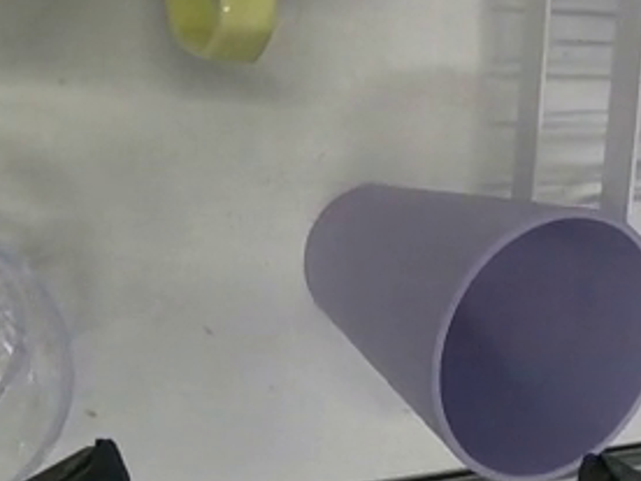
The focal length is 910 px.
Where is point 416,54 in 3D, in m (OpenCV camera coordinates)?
(0.039, -0.073, 0.375)

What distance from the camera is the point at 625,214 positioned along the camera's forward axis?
0.30 meters

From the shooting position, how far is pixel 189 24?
268 millimetres

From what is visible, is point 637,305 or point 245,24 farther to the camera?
point 637,305

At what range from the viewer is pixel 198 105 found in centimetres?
34.2

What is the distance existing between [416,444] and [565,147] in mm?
153

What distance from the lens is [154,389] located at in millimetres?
355

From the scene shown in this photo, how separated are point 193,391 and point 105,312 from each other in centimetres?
4.9

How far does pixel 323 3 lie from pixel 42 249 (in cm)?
13.7

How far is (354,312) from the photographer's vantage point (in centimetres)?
31.5

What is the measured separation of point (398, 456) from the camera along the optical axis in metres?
0.41

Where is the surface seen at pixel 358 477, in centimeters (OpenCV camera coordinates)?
(1.8, 10.8, 40.4)

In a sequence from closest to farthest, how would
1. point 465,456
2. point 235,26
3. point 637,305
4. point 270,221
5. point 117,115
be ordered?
point 235,26 → point 465,456 → point 637,305 → point 117,115 → point 270,221

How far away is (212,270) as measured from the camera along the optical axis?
0.36 metres

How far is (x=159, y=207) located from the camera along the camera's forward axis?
13.49 inches

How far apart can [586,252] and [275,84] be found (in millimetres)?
135

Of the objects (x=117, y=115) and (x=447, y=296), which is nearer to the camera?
(x=447, y=296)

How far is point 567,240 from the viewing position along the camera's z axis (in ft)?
0.95

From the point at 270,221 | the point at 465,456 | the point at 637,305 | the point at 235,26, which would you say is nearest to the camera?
the point at 235,26

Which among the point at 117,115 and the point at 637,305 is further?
the point at 117,115

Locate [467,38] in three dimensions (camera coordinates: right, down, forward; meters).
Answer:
(0.061, -0.082, 0.384)

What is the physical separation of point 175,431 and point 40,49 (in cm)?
14.9

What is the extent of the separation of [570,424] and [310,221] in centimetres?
13.3
